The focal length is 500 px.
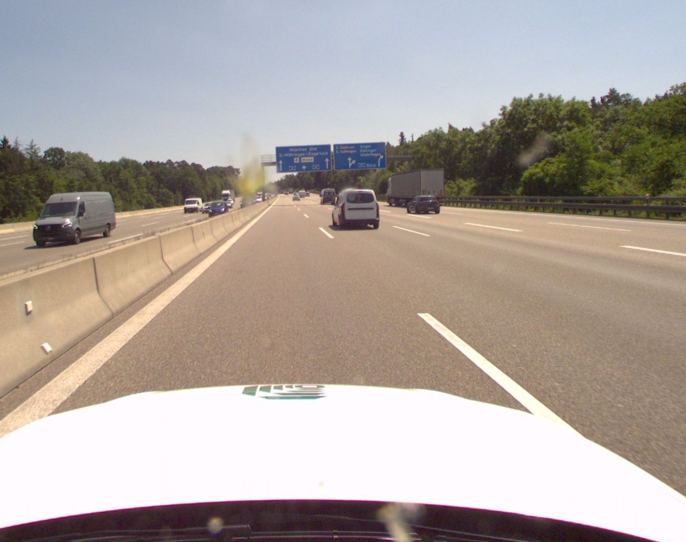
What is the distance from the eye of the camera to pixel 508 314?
6706 mm

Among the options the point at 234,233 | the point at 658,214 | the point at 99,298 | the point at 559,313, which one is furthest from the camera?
the point at 658,214

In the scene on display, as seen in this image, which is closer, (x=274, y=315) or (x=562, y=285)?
(x=274, y=315)

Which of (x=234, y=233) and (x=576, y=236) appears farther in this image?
(x=234, y=233)

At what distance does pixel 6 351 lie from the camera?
159 inches

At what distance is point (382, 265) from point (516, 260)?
9.82 ft

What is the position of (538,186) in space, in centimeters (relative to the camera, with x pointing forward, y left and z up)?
(4916, -1774, 800)

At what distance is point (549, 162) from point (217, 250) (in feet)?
138

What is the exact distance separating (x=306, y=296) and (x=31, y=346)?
399 cm

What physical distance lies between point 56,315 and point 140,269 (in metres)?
3.20

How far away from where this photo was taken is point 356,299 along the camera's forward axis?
7.60 metres

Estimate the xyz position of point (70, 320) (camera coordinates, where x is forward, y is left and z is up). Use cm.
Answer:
(529, 298, -55)

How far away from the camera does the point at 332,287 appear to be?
840 cm

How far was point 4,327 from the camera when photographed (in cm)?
412

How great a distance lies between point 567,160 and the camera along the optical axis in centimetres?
4340

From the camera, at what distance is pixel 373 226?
24.5 metres

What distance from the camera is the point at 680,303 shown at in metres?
7.43

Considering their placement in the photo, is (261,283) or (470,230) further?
(470,230)

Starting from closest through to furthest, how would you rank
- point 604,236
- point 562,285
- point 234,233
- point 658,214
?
point 562,285, point 604,236, point 234,233, point 658,214

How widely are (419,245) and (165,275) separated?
8.39 metres

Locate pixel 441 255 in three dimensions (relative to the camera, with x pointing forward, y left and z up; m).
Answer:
(12.96, -2.32, 0.45)

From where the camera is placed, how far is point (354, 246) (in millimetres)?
14972

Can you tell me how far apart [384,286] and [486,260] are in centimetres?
417
